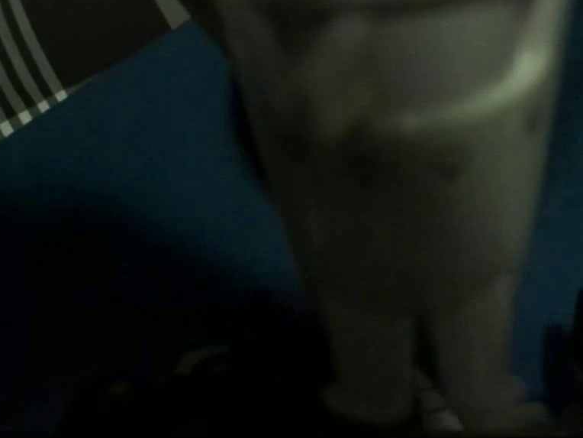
closer: the spot at pixel column 462, row 370 or the spot at pixel column 146, row 104: The spot at pixel column 462, row 370
the spot at pixel column 148, row 73 camera distance: 24.1 cm
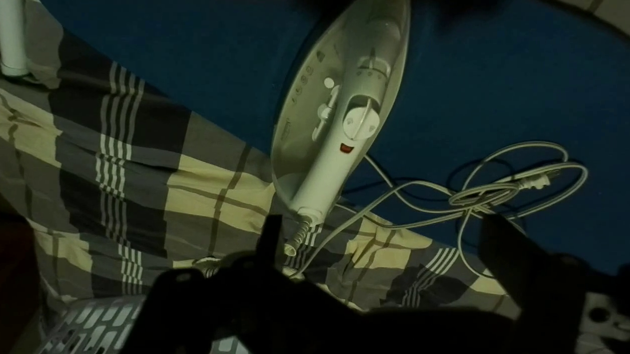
closer: the spot at pixel column 236, row 17 or the spot at pixel column 9, row 153: The spot at pixel column 236, row 17
the spot at pixel column 494, row 207 camera distance: 52.4 cm
